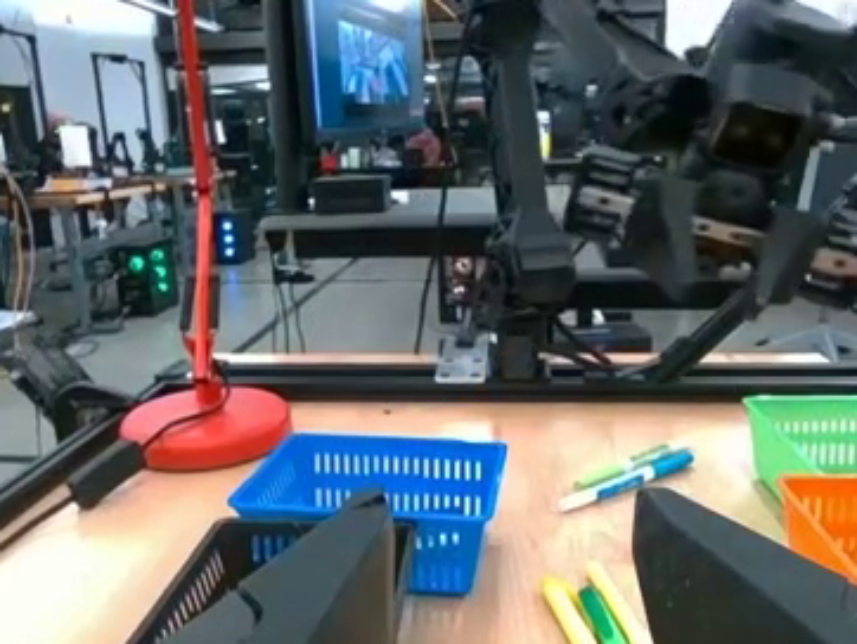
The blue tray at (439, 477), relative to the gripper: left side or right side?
left
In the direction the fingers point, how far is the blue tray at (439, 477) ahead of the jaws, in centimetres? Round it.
37 cm
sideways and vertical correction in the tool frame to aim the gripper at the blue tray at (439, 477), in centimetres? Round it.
left by 1 cm, down by 18 cm
